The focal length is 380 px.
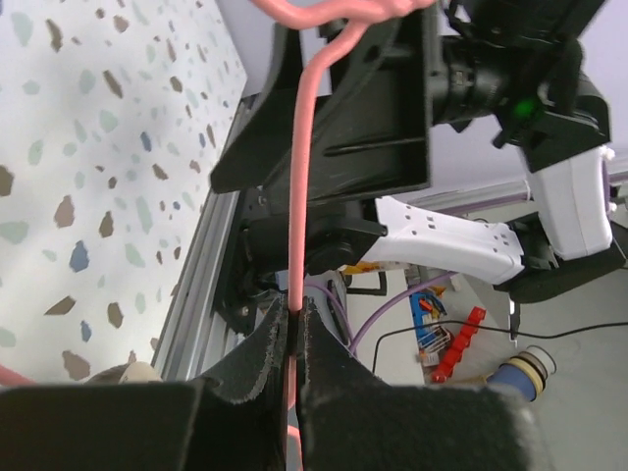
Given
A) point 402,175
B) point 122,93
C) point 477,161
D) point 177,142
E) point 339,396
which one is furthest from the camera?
point 477,161

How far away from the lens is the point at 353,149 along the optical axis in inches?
6.86

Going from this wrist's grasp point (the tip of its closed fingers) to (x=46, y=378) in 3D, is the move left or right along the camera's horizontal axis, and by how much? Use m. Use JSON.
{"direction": "left", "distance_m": 0.126}

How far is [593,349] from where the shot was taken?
234.2 cm

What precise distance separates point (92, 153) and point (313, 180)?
16.4cm

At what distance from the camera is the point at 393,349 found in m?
2.401

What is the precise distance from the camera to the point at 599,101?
25.6 centimetres

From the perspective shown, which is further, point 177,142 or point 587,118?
point 177,142

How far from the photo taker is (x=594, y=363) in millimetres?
2287

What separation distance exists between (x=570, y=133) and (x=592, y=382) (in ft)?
8.498

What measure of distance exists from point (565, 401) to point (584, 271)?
2272mm

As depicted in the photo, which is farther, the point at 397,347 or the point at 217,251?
the point at 397,347

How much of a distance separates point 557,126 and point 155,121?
0.308 metres

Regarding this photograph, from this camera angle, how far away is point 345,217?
379mm

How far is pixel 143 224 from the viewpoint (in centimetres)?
28.0

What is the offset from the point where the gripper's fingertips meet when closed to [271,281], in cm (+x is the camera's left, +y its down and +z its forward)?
(4.8, 2.4, 28.8)

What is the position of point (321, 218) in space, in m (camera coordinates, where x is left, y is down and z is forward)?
(-0.001, -0.020, 0.374)

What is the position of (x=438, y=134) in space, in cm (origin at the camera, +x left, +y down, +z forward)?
(-20.1, -17.7, 65.2)

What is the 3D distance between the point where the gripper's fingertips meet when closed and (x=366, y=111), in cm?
9.1

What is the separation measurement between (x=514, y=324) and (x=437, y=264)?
34.2cm

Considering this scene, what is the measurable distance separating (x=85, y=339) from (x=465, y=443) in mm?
234

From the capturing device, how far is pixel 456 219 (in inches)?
17.19

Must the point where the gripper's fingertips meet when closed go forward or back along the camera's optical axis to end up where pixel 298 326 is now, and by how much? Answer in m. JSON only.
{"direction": "back", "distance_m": 0.035}

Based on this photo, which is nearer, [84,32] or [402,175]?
[402,175]

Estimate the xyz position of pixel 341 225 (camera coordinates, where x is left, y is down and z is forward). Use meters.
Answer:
(-0.021, -0.013, 0.370)

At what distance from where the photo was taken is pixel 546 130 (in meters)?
0.260

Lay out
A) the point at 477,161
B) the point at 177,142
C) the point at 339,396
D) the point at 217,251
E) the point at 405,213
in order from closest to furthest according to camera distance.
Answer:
the point at 339,396 → the point at 177,142 → the point at 217,251 → the point at 405,213 → the point at 477,161
